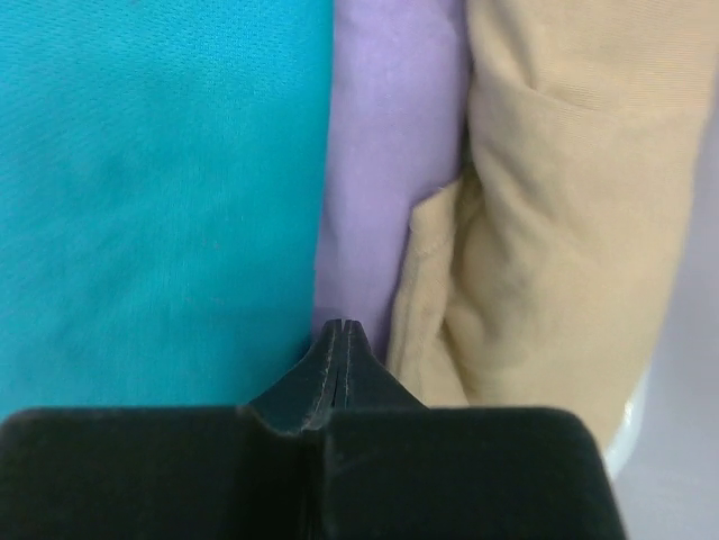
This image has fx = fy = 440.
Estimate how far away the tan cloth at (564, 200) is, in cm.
16.2
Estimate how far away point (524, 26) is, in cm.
13.5
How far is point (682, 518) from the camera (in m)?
0.19
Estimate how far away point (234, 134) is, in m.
0.12
